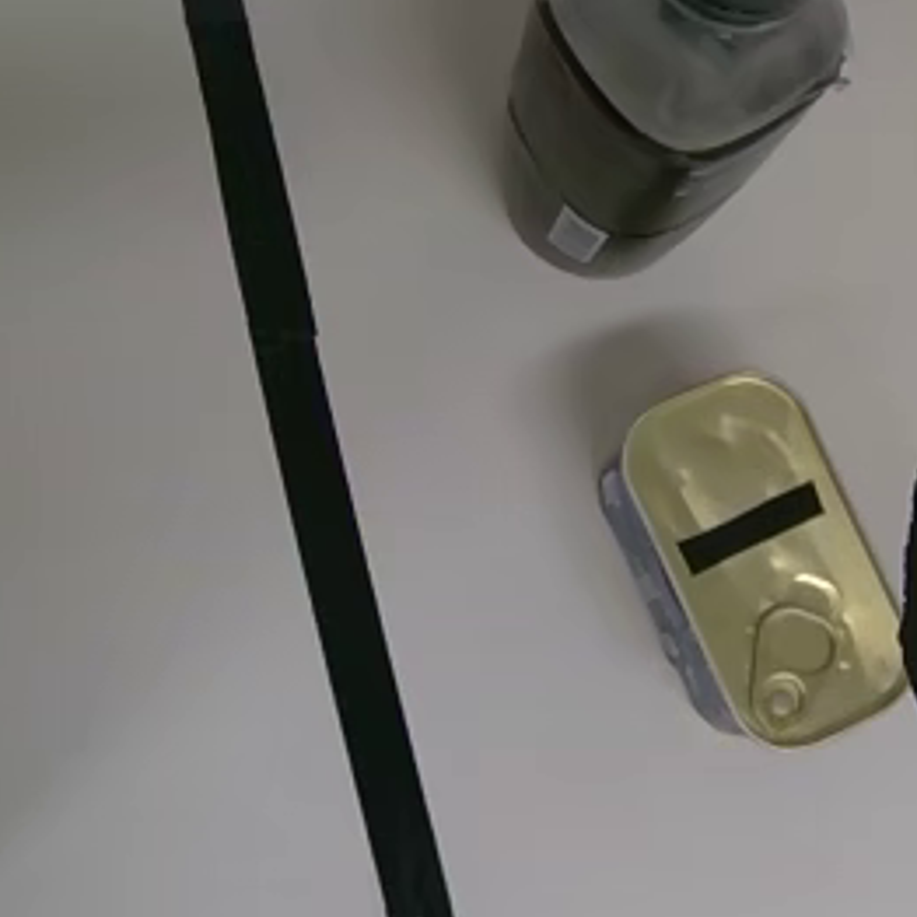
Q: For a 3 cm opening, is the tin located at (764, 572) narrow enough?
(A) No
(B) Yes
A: (A)
